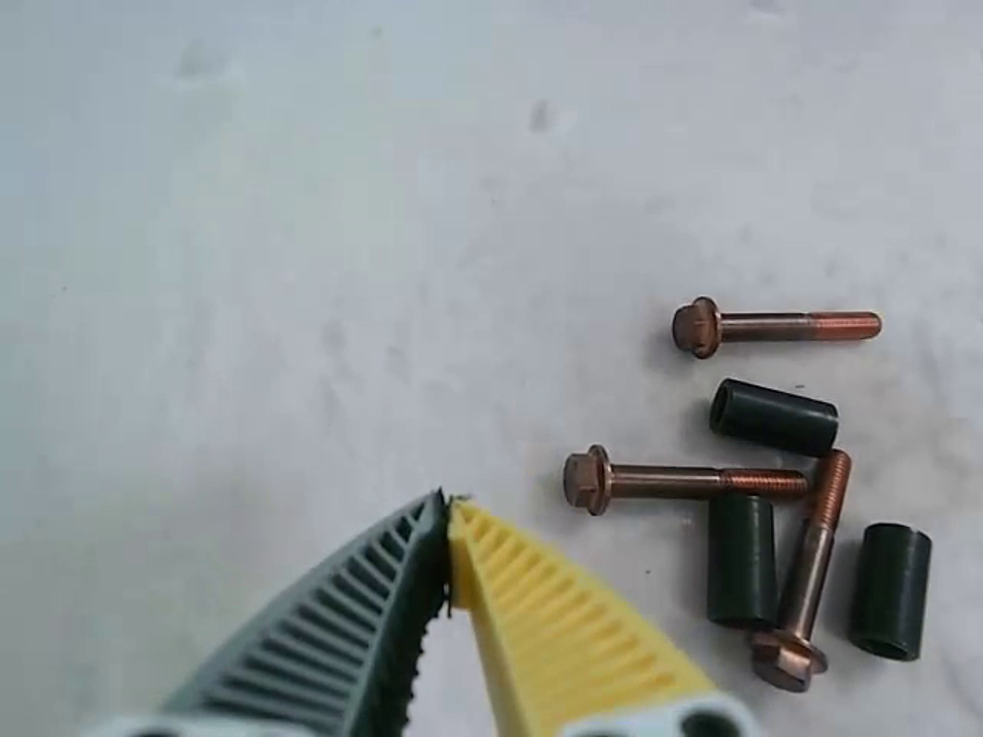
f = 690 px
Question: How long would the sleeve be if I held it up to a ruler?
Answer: Best guess, 3.8 cm.

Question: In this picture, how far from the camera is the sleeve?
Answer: Its depth is about 20.3 cm.

